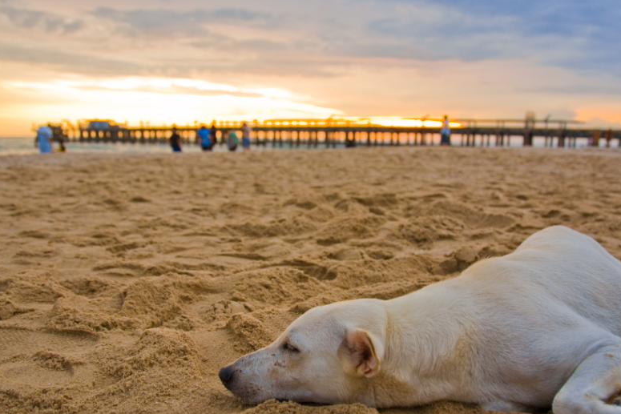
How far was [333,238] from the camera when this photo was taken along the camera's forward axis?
5.24 meters

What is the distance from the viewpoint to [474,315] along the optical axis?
7.94 ft

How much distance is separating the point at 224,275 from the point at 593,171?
10409mm

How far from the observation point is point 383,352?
7.47ft

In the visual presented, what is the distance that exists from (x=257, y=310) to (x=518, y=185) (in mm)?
6986

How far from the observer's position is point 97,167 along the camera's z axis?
12.3m

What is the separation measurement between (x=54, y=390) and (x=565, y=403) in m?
2.49

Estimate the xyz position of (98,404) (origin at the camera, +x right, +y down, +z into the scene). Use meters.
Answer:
(-1.07, 1.00, 2.35)

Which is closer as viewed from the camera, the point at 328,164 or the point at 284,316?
the point at 284,316

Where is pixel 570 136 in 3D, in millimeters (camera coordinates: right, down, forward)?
(21415, -5783, 38046)

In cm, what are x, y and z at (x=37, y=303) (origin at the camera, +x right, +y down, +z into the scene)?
(-206, 73, 359)

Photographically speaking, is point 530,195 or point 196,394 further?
point 530,195

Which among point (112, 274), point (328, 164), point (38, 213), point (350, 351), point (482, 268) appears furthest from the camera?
point (328, 164)

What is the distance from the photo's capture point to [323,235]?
5.36 meters

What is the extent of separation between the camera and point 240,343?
296cm

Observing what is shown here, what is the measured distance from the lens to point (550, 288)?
2662 millimetres

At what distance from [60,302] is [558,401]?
332 cm

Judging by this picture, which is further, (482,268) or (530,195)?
(530,195)

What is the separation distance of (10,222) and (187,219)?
7.30ft

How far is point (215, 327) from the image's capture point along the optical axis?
125 inches

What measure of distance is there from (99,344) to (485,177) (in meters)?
8.75

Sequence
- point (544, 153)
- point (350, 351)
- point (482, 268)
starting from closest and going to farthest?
point (350, 351) → point (482, 268) → point (544, 153)

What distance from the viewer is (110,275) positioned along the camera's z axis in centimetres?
420
